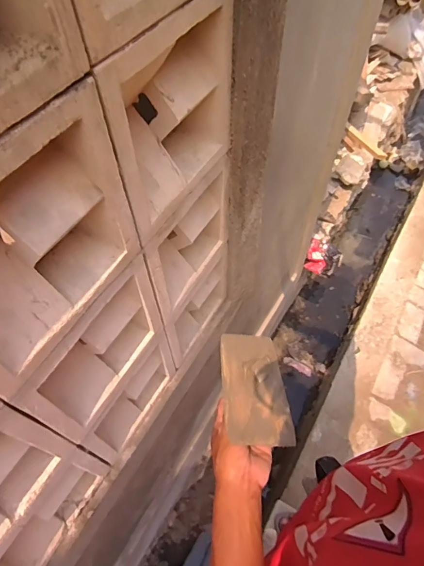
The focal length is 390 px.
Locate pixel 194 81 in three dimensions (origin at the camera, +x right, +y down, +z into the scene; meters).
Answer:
(-0.019, -0.215, 0.416)

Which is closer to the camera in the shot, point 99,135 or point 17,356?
point 99,135

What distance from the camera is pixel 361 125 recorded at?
211.2 cm

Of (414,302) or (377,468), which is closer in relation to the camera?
(377,468)

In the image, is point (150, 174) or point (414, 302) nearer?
point (150, 174)

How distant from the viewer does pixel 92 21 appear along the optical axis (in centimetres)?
25.4

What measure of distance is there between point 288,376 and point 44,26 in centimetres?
182.9

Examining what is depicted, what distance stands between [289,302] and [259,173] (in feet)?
4.900

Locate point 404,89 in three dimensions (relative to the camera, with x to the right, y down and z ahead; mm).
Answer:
(1120, -1126, 2261)

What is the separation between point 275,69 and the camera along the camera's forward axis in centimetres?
50.2

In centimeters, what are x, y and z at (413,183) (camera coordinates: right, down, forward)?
(123.6, -60.8, 238.6)

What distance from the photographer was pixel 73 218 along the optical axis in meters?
0.330

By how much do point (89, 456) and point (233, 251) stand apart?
0.402 m

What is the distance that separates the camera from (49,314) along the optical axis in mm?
361

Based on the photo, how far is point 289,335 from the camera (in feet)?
6.468

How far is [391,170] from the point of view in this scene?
2.448 metres

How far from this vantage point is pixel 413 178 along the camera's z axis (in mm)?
2403

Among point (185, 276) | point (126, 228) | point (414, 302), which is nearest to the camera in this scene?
point (126, 228)

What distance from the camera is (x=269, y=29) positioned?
44.0cm

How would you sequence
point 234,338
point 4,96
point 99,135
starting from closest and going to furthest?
point 4,96, point 99,135, point 234,338

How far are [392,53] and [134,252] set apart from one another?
2547 mm

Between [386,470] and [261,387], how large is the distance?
0.193m

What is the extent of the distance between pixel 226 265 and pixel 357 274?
5.501 feet
